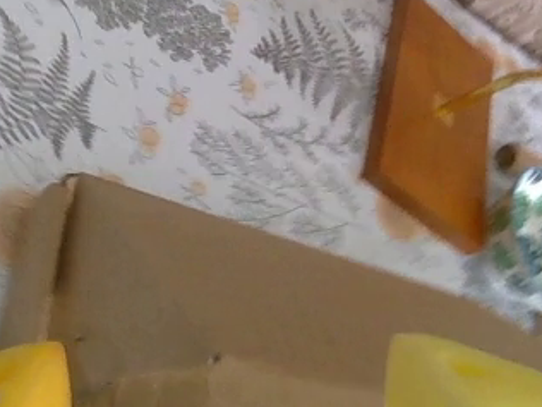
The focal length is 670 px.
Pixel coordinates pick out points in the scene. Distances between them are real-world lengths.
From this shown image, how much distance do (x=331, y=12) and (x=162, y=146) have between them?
224mm

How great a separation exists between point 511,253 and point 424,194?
77 mm

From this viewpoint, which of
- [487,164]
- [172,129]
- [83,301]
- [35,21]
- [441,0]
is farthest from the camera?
[441,0]

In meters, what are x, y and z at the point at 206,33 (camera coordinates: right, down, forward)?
(-0.044, -0.115, 0.444)

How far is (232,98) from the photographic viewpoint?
0.441 meters

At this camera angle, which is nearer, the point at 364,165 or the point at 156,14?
the point at 156,14

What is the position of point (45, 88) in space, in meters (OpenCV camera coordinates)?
(-0.124, -0.063, 0.354)

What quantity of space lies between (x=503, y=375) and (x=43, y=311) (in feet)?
0.709

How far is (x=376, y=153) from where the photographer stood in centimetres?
50.3

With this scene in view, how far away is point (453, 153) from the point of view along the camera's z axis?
0.558 metres

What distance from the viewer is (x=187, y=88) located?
419 mm

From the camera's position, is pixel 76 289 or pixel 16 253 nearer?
pixel 76 289

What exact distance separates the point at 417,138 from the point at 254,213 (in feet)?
0.575

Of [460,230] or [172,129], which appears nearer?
[172,129]

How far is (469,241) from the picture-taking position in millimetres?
537

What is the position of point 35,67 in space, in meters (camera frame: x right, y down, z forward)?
(-0.130, -0.074, 0.353)

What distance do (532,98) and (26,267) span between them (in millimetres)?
589

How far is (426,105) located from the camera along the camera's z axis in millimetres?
555

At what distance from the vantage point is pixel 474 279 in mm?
553

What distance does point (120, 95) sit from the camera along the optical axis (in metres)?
0.385

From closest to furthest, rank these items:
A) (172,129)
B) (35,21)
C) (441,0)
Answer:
(35,21)
(172,129)
(441,0)

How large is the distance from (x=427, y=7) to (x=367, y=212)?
22.7cm

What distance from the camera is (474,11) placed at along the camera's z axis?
0.713m
